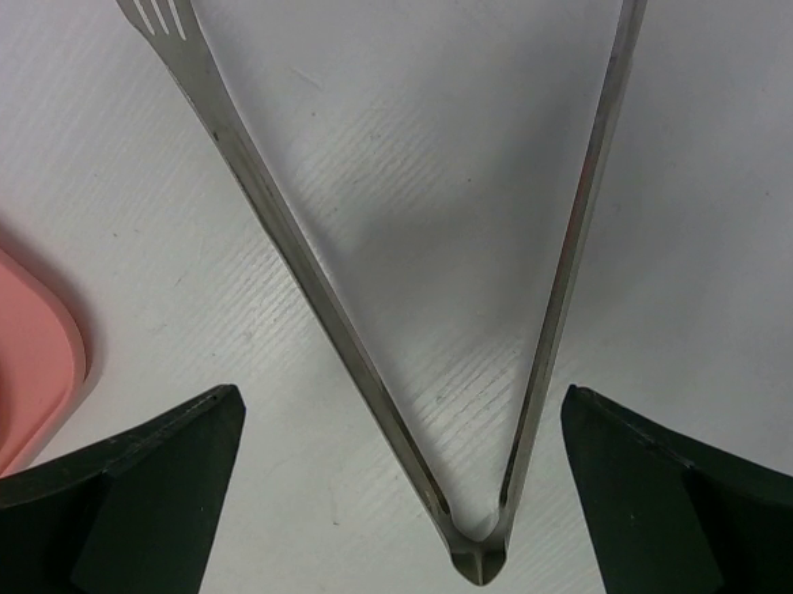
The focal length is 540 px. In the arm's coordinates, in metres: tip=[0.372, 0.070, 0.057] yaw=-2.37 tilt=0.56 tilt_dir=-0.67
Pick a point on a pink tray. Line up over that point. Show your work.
Pink tray: pixel (27, 356)
Going straight down, the gripper lands at: (413, 335)
Error right in the picture ≈ -0.157 m
Error up in the picture ≈ -0.011 m
Picture right, in the arm's axes = (cos(yaw), sin(yaw)) = (cos(-2.37), sin(-2.37)) = (-0.717, -0.697)
Picture up, in the arm's axes = (-sin(yaw), cos(yaw)) = (0.697, -0.717)
Move = error right × picture right + error up × picture up = -0.157 × (-0.717, -0.697) + (-0.011) × (0.697, -0.717) = (0.105, 0.117) m
Target = tip + move = (0.372, 0.070) + (0.105, 0.117) = (0.477, 0.187) m
Distance to move = √(0.105² + 0.117²) = 0.157 m
Lined up before moving (within 0.02 m)? 0.157 ≥ 0.02, so no
